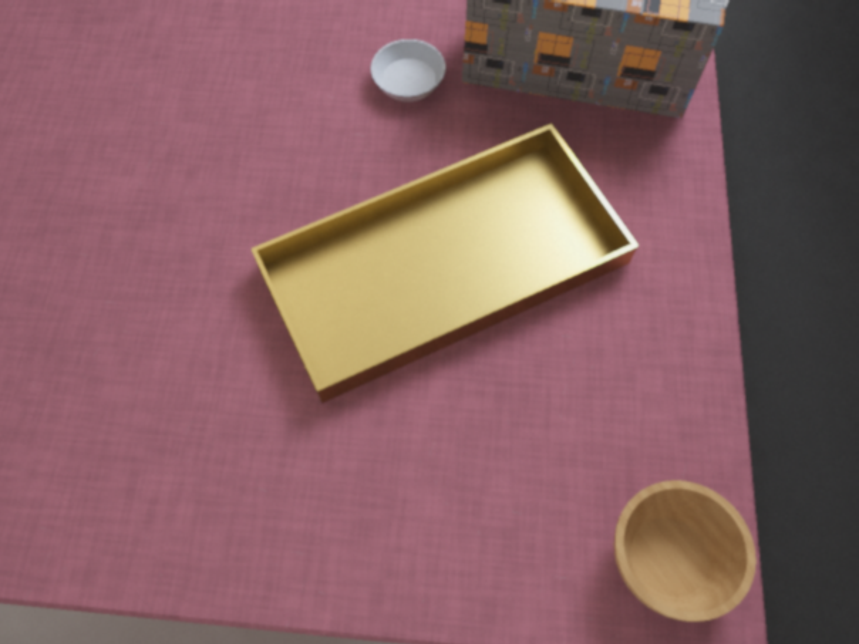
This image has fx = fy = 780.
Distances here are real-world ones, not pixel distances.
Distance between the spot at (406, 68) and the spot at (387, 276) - 8in
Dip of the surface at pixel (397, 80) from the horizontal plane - 0°
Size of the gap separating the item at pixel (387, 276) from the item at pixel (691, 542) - 6in
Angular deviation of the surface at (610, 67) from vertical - 0°
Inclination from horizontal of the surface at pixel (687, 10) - 0°
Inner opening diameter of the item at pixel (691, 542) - 3in
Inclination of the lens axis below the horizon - 64°
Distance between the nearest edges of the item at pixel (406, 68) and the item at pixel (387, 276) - 3in
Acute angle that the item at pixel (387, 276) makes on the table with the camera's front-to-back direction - 63°
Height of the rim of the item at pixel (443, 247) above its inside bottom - 1in
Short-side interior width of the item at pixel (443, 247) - 5in
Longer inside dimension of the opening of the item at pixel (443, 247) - 10in
